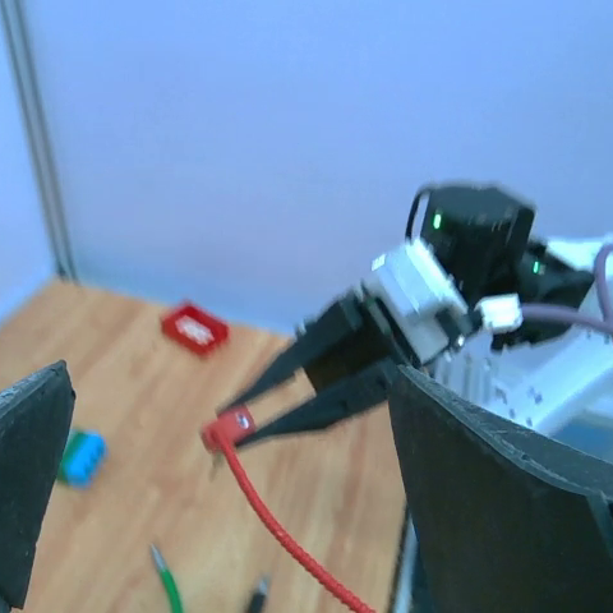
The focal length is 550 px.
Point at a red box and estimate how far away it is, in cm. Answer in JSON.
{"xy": [193, 328], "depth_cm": 91.4}
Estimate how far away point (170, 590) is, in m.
0.584
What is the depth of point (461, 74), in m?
0.668
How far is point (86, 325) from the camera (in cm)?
94.8
